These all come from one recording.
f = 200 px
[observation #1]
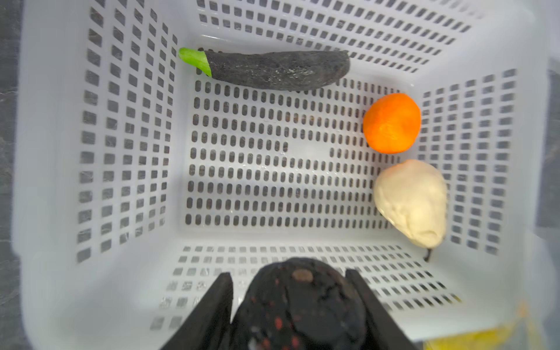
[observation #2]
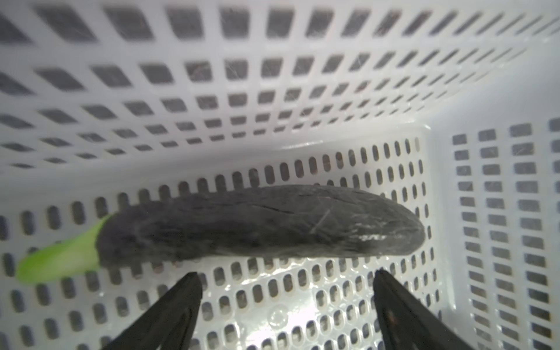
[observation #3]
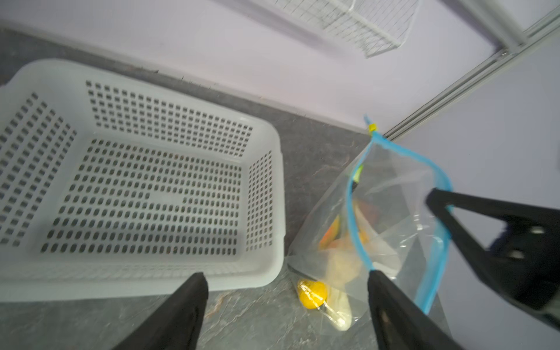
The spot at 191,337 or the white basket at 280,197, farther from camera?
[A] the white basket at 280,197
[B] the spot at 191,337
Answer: [A]
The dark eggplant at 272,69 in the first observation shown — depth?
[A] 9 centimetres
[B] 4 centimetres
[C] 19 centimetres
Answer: [C]
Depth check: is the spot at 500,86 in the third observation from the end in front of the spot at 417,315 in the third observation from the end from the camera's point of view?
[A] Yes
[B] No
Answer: [B]
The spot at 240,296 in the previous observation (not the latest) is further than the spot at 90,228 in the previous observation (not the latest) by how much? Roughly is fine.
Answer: 2 centimetres
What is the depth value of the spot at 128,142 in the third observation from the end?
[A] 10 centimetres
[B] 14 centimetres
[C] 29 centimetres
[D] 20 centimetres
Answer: [B]
